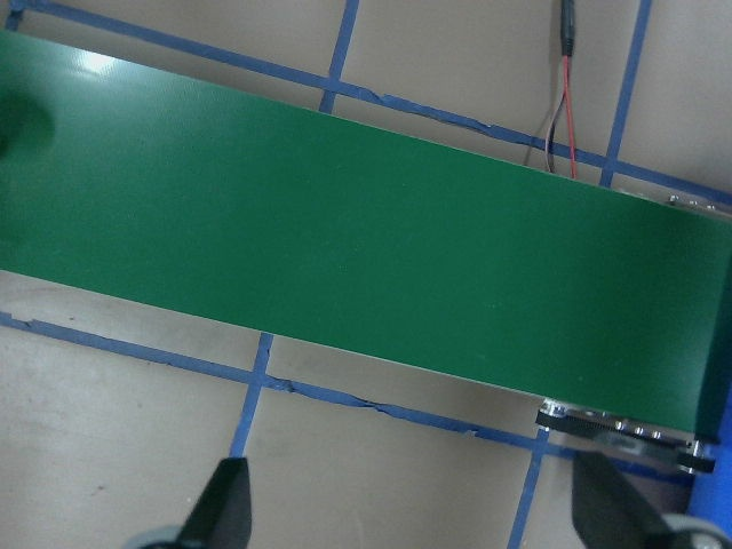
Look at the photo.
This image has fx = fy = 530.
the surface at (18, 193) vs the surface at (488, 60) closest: surface at (18, 193)
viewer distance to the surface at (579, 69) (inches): 17.1
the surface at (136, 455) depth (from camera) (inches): 16.2
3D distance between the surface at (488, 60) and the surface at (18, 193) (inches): 13.9
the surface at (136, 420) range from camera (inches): 16.1
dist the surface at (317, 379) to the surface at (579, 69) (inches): 12.9
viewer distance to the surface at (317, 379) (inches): 16.6
